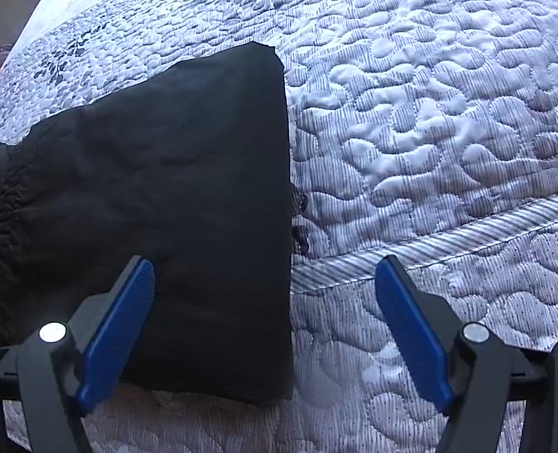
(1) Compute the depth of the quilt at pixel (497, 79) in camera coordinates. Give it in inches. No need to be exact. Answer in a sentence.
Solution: The estimated depth of the quilt at pixel (497, 79) from the camera is 7 inches.
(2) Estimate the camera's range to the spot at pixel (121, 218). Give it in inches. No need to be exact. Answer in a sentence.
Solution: The spot at pixel (121, 218) appears at a camera distance of 7 inches.
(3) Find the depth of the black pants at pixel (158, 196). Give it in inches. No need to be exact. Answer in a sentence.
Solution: From where the picture was taken, the black pants at pixel (158, 196) are about 7 inches away.
